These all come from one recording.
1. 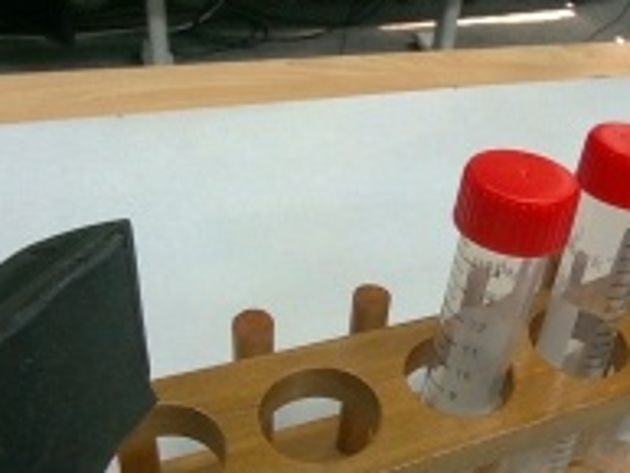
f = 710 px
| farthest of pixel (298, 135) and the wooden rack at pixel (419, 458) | Pixel (298, 135). |
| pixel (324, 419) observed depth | 9 inches. |
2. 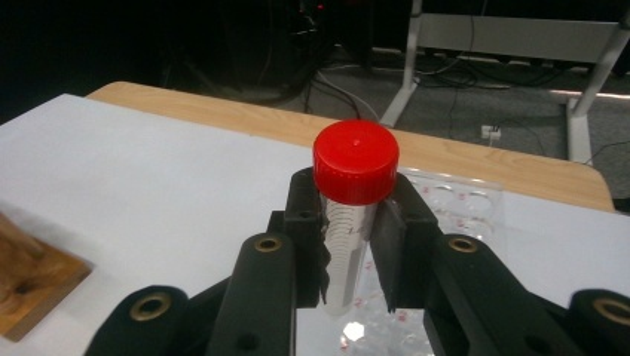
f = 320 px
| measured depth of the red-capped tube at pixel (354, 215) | 3 inches. |
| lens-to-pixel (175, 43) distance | 58 inches. |
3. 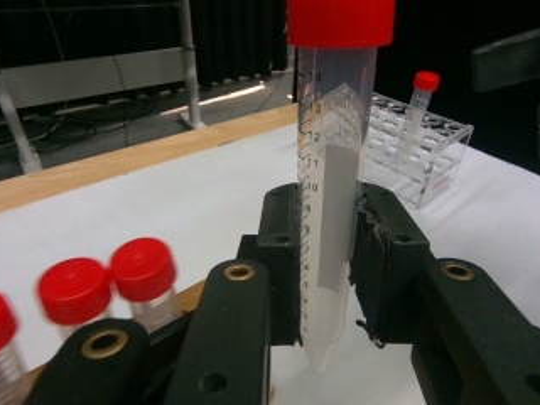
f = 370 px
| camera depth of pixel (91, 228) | 13 inches. |
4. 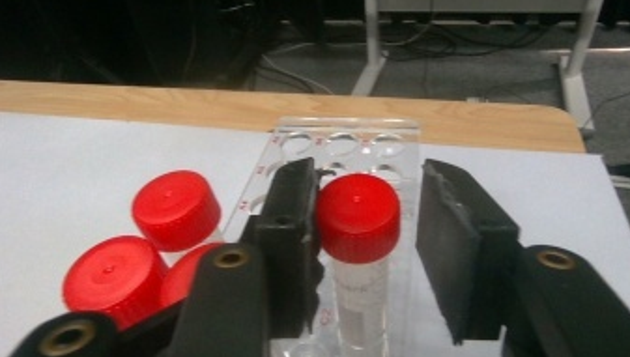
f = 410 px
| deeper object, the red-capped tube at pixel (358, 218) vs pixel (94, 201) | Pixel (94, 201). |
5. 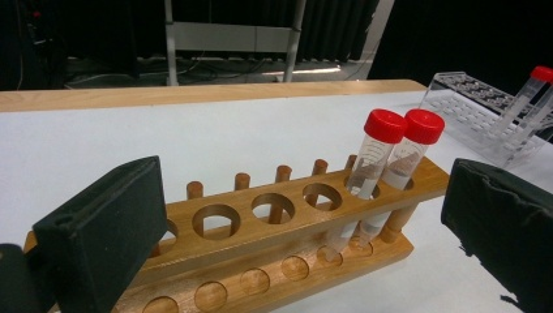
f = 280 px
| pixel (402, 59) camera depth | 53 inches. |
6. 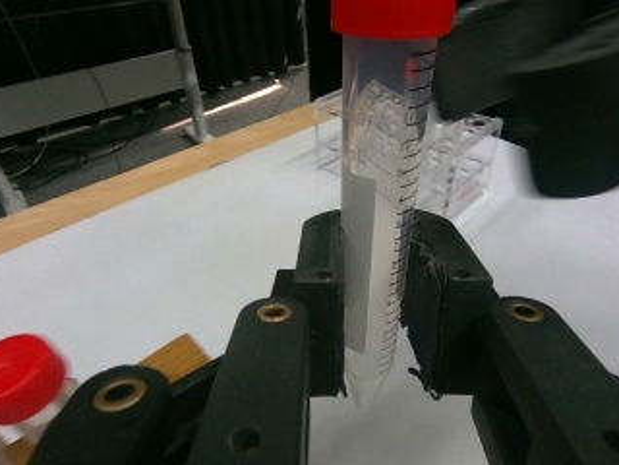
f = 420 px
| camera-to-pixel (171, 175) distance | 19 inches. |
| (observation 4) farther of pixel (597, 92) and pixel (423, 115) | Pixel (597, 92). |
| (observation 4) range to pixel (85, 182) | 13 inches. |
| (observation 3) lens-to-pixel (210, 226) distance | 14 inches. |
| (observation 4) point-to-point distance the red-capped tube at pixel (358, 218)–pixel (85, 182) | 12 inches. |
